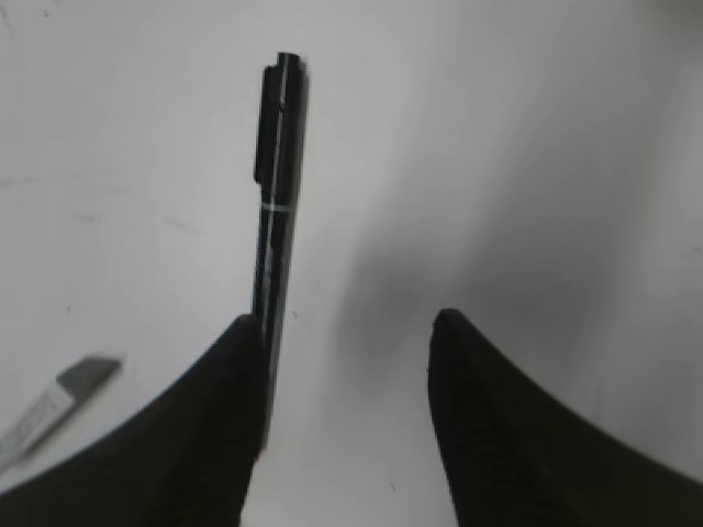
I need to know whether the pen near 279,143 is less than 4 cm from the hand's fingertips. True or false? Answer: false
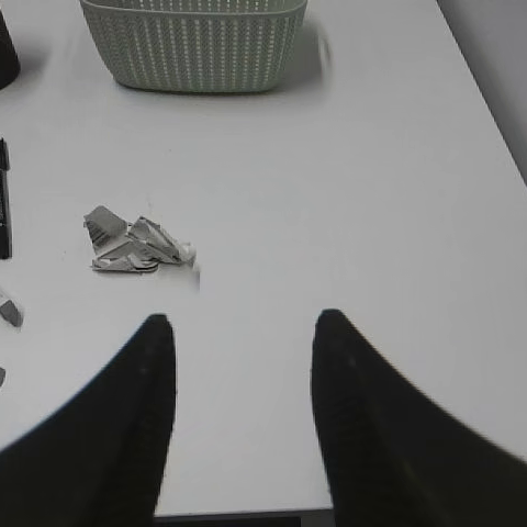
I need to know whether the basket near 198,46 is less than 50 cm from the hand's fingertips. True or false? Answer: true
